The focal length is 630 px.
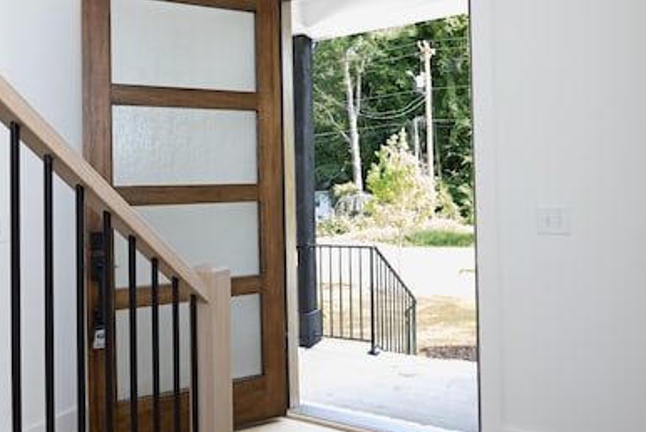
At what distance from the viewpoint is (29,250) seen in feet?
8.27

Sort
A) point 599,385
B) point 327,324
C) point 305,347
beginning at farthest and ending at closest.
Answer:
point 327,324
point 305,347
point 599,385

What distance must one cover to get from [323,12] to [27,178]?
288cm

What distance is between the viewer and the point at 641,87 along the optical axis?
95.7 inches

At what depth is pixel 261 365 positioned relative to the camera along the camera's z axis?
10.3 ft

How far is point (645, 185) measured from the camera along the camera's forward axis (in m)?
2.45

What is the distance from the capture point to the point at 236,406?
3.01 meters

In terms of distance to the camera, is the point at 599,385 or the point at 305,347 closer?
the point at 599,385

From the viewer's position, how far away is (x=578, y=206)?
2.56 meters

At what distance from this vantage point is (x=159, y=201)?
9.17 feet

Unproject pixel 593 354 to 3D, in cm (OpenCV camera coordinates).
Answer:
(100, 51, 256)

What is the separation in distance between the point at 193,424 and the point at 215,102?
65.6 inches

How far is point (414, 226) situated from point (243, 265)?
487 cm

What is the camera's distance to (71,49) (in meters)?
2.74

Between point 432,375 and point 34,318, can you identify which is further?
point 432,375

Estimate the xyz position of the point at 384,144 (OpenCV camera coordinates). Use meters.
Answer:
(0.74, -0.90, 7.99)

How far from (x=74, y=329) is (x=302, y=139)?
2739mm

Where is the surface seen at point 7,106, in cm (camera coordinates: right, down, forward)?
(-55, -19, 104)

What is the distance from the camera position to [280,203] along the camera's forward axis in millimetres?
3166

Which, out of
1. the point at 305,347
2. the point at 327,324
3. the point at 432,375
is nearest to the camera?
the point at 432,375

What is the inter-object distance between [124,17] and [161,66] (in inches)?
10.6

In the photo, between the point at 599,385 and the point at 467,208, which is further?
the point at 467,208

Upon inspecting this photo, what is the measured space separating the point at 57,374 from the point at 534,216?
212cm
